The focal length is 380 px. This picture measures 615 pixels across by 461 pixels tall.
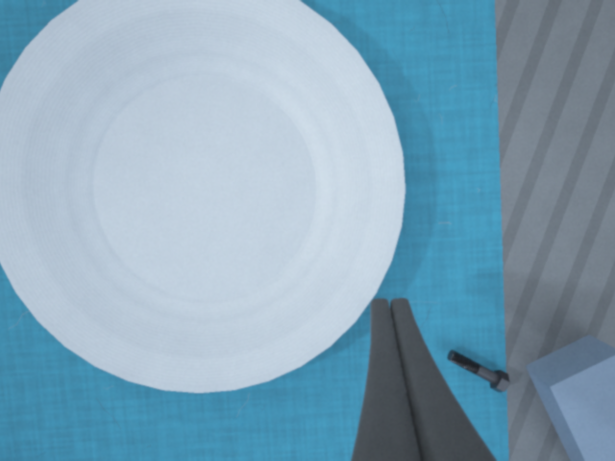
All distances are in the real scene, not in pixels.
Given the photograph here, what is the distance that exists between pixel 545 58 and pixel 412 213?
100 mm

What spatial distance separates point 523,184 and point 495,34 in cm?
7.5

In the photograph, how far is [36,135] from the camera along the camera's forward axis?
0.187 m

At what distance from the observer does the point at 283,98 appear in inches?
7.19

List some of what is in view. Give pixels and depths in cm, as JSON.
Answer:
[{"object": "plate", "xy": [193, 187], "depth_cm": 19.1}, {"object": "block", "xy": [597, 403], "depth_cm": 16.2}, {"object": "bolt", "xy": [480, 371], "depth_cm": 18.1}]

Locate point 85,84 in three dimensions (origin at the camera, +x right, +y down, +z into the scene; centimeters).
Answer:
(-10.1, -6.7, 18.5)

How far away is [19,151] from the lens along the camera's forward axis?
186 millimetres

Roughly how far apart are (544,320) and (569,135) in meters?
0.094

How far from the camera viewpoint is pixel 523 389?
0.187 metres

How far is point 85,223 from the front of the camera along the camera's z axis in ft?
0.637

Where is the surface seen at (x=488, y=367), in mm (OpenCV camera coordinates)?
(94, 71, 188)

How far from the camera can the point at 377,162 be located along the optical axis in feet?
0.564

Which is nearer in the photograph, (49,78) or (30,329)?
(49,78)

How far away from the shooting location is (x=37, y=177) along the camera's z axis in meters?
0.189

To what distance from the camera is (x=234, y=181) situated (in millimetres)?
189

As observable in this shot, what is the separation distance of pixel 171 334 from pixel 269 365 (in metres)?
0.050
